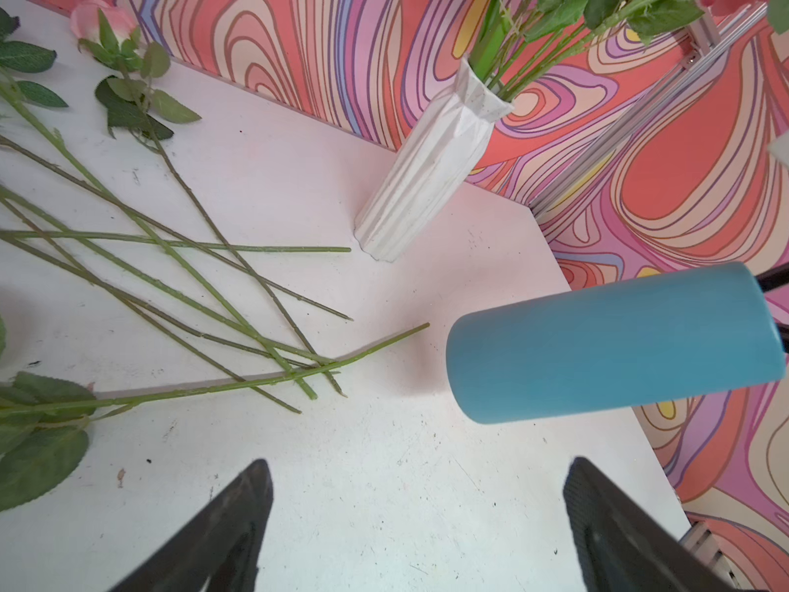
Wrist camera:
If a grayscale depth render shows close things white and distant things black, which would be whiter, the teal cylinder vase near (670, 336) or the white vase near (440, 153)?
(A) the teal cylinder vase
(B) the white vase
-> (A) the teal cylinder vase
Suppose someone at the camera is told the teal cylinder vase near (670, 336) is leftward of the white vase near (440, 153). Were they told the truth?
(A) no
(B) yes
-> (A) no
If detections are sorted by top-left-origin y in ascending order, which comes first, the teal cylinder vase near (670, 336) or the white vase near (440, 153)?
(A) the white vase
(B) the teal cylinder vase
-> (A) the white vase
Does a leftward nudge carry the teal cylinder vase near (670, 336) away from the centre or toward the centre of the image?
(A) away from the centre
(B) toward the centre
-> (B) toward the centre
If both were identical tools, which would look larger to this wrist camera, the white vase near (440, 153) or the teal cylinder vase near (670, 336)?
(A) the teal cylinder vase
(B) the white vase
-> (A) the teal cylinder vase
